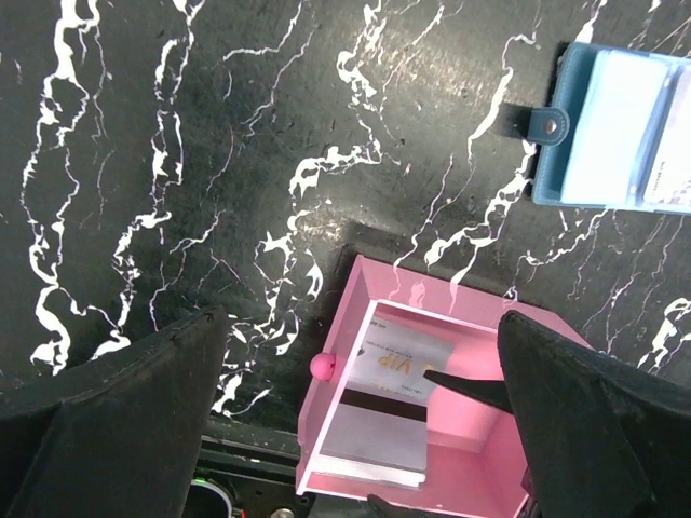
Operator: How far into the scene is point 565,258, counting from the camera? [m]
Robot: 0.345m
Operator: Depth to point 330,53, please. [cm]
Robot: 28.1cm
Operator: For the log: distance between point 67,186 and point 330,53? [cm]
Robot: 18.3cm
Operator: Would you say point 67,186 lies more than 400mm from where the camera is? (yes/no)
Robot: no
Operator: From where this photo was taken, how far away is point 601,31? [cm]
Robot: 28.8cm
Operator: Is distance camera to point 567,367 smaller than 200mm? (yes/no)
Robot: yes
